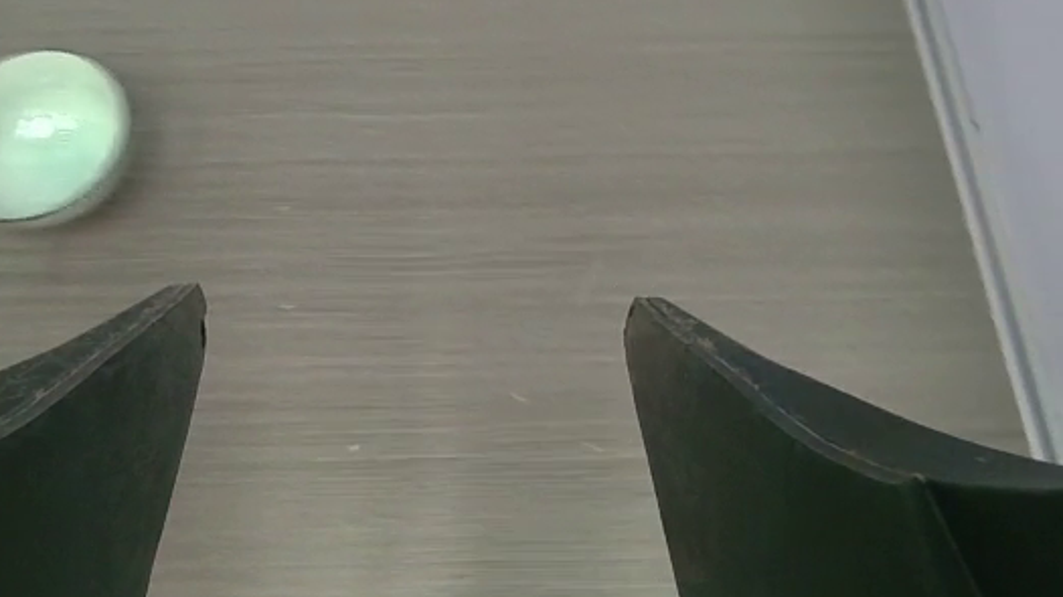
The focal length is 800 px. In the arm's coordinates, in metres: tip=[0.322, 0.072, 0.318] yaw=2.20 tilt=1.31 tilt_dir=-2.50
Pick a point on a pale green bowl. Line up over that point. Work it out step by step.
Pale green bowl: at (29, 136)
Spot straight below the gripper: (441, 495)
Gap right in the image ≈ -0.251 m
Gap up in the image ≈ 0.202 m
Image right, in the arm's axes = (cos(yaw), sin(yaw)) = (cos(2.20), sin(2.20)) = (-0.589, 0.808)
Image up, in the arm's axes = (-sin(yaw), cos(yaw)) = (-0.808, -0.589)
Move = gap right × image right + gap up × image up = -0.251 × (-0.589, 0.808) + 0.202 × (-0.808, -0.589) = (-0.015, -0.322) m
New position = tip + move = (0.322, 0.072) + (-0.015, -0.322) = (0.307, -0.250) m
Distance to move = √((-0.015)² + (-0.322)²) = 0.322 m
Already lined up (within 0.02 m)? 0.322 ≥ 0.02, so no
